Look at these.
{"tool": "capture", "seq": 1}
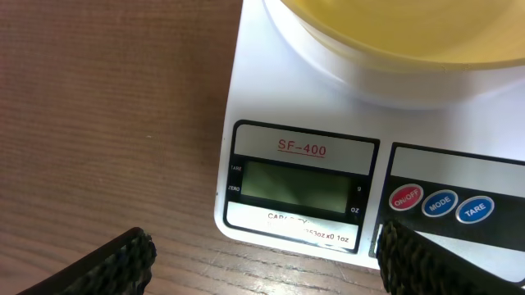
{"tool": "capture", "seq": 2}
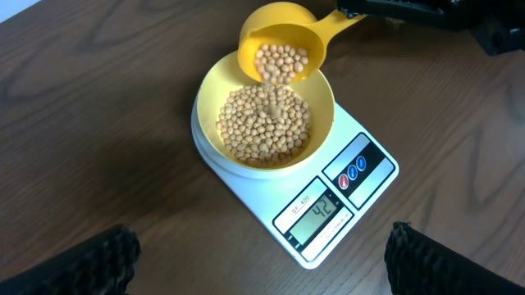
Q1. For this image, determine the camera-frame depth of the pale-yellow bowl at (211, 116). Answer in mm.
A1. 256

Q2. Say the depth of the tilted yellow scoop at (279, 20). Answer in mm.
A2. 189

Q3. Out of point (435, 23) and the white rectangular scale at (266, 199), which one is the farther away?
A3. white rectangular scale at (266, 199)

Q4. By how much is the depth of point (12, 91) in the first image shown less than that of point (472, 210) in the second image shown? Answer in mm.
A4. 125

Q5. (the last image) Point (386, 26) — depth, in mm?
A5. 380

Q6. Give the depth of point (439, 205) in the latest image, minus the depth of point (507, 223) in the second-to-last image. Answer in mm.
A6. 183

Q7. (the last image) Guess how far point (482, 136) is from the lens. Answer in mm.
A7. 331

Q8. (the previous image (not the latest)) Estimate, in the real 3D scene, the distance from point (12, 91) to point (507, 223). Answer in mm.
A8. 286

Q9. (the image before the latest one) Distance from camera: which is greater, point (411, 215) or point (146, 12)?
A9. point (146, 12)

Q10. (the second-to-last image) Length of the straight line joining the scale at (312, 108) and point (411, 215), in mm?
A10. 67

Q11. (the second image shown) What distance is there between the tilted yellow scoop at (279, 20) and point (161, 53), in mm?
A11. 212

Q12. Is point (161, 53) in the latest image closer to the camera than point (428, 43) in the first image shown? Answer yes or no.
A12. No

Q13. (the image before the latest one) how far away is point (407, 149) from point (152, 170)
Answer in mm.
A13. 138

